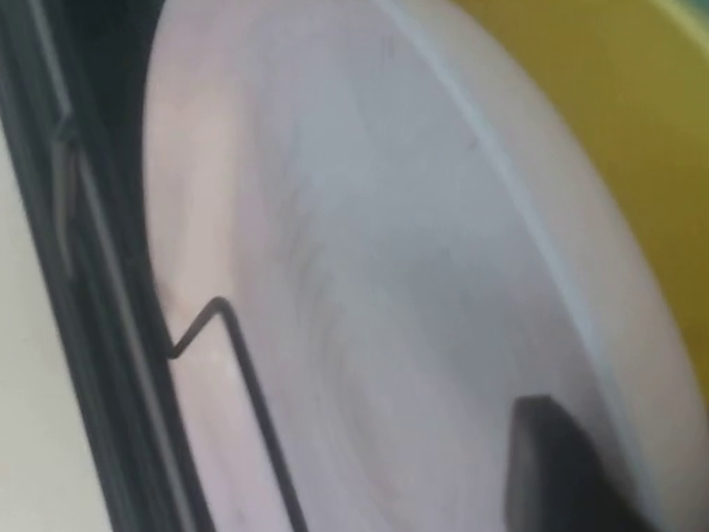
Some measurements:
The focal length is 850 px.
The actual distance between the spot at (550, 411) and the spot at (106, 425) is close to 6.9 inches.
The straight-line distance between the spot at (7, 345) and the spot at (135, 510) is 2.7 inches.
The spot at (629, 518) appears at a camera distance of 3.2 inches.
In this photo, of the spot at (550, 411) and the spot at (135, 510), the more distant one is the spot at (135, 510).
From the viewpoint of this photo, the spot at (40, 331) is 10.6 inches away.
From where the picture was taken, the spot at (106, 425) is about 9.9 inches away.
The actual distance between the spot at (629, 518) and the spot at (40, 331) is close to 8.9 inches.
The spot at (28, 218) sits 10.9 inches from the camera.
